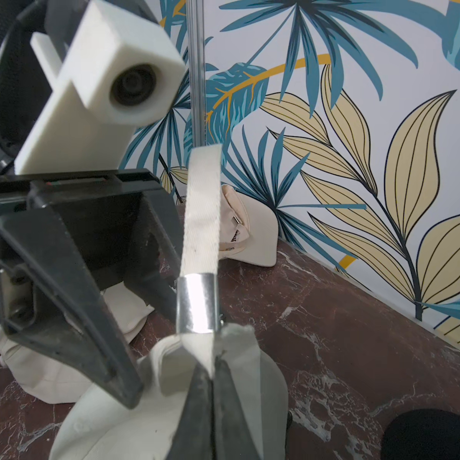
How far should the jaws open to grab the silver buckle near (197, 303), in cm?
1.5 centimeters or so.
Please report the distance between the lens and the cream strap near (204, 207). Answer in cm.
About 10.5 centimeters from the camera.
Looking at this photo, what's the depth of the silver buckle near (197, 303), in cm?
Around 9.3 centimeters.
